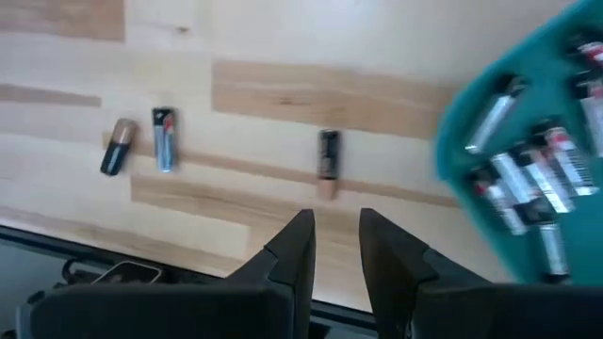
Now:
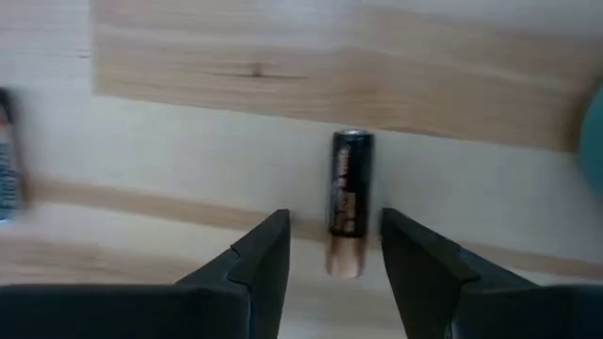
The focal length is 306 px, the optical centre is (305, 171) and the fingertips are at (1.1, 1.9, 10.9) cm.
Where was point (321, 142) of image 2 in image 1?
[315, 135]
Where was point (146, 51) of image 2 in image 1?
[237, 91]
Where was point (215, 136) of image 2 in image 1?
[267, 132]
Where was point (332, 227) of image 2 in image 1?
[320, 175]
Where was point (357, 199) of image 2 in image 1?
[331, 161]
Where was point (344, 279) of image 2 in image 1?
[325, 201]
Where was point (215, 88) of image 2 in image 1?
[269, 109]
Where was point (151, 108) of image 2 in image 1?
[238, 118]
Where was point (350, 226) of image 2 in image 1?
[328, 174]
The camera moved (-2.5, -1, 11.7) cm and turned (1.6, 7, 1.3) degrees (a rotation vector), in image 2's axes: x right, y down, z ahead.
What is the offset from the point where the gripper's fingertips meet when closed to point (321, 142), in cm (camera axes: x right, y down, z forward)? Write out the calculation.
Same point in image 1: (315, 135)
Lens distortion: small
With the camera's turn undone = (315, 135) rotated by (-1.6, -7, -1.3) degrees = (277, 144)
Disparity in x = 277 - 321 = -44 px
Pixels from centre = 277 - 305 = -28 px
Depth = (focal length * move right - pixels from centre * move ahead) / disparity = (306 * (-2.5) - (-28) * 11.7) / (-44) = (-765 - (-327.6)) / (-44) = -437.4 / (-44) = 9.9 cm
Right of the camera = (x - centre x) * depth / focal length = (321 - 305) * 9.9 / 306 = 0.5 cm
Down from the camera = (y - centre y) * depth / focal length = (142 - 171) * 9.9 / 306 = -0.9 cm
From the fingertips = (right, down, depth) - fingertips = (0.5, -0.9, 9.9) - (1.1, 1.9, 10.9) = (-0.6, -2.8, -1.0) cm
If I closed now, would that point be between the fingertips? no
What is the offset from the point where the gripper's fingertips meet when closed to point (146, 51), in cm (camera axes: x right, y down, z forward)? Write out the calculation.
Same point in image 1: (237, 91)
Lens distortion: small
With the camera's turn undone = (237, 91) rotated by (-1.6, -7, -1.3) degrees = (195, 99)
Disparity in x = 195 - 146 = 49 px
Pixels from centre = 195 - 305 = -110 px
Depth = (focal length * move right - pixels from centre * move ahead) / disparity = (306 * (-2.5) - (-110) * 11.7) / 49 = (-765 - (-1287)) / 49 = 522 / 49 = 10.7 cm
Right of the camera = (x - centre x) * depth / focal length = (146 - 305) * 10.7 / 306 = -5.6 cm
Down from the camera = (y - centre y) * depth / focal length = (51 - 171) * 10.7 / 306 = -4.2 cm
From the fingertips = (right, down, depth) - fingertips = (-5.6, -4.2, 10.7) - (1.1, 1.9, 10.9) = (-6.7, -6.1, -0.2) cm
If I closed now, would that point be between the fingertips? no
